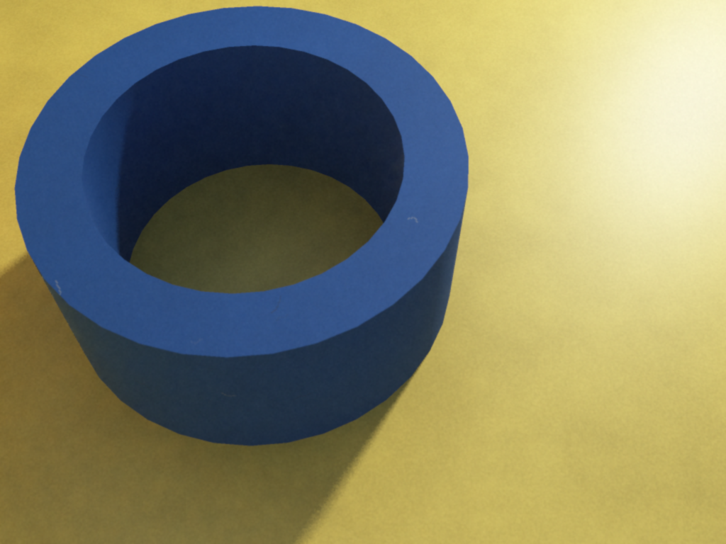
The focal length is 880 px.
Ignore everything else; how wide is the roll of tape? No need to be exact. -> 10 centimetres.
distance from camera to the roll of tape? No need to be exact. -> 25 centimetres.
